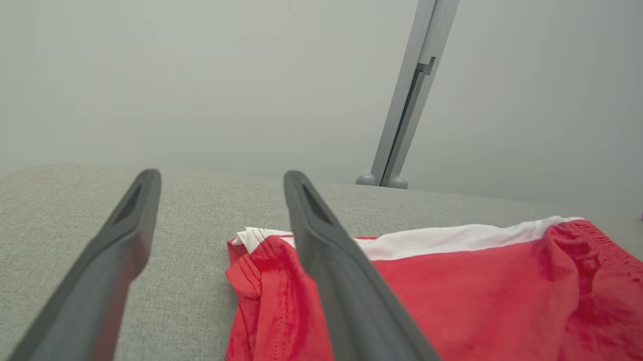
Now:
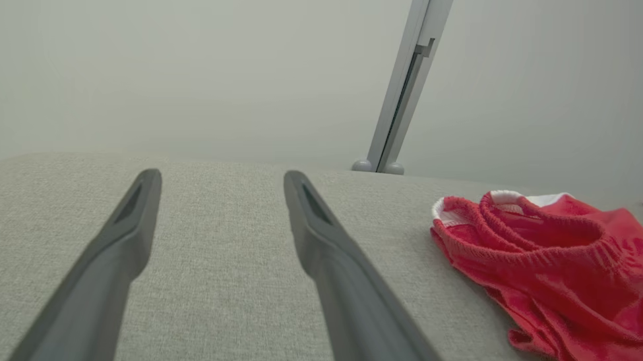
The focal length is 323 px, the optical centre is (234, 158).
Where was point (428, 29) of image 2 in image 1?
[429, 48]
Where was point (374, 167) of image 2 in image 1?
[378, 181]
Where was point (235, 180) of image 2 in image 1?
[243, 192]
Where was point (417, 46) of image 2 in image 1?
[419, 64]
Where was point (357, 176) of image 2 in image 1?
[361, 189]
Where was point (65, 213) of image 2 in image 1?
[84, 221]
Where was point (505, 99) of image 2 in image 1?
[505, 116]
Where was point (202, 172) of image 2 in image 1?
[211, 184]
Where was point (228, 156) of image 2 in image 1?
[235, 169]
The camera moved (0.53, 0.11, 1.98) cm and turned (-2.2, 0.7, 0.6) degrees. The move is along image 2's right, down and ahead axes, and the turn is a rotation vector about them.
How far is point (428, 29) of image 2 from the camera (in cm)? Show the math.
Same point in image 1: (429, 48)
Lens distortion: small
Without the rotation = (429, 48) rotated by (2.2, -0.7, -0.6) degrees = (425, 33)
Parallax in y = 33 - 29 = 4 px, too small to triangulate
Estimated depth ≈ 57.2 cm
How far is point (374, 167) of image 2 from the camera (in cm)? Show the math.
Same point in image 1: (378, 181)
Lens distortion: small
Without the rotation = (378, 181) rotated by (2.2, -0.7, -0.6) degrees = (373, 167)
Parallax in x = 373 - 374 = -1 px, too small to triangulate
Estimated depth ≈ 70.7 cm
